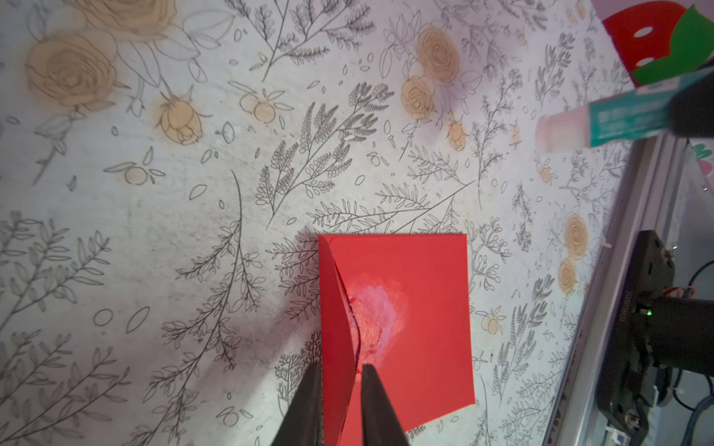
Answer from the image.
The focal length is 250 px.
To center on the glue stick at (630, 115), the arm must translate right.
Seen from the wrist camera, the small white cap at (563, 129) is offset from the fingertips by 10.2 cm right.
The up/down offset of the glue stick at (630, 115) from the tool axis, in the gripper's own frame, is 8.2 cm up.
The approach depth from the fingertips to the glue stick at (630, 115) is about 5.1 cm.
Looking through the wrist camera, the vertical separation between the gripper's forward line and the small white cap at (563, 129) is 7.5 cm up.
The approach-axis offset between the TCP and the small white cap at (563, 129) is 6.3 cm.
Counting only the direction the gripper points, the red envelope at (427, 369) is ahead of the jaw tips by 2.7 cm.
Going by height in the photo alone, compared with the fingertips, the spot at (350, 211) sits higher.
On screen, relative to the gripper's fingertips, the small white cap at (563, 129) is higher.
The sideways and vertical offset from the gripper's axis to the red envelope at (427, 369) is 4.4 cm right and 3.6 cm down.
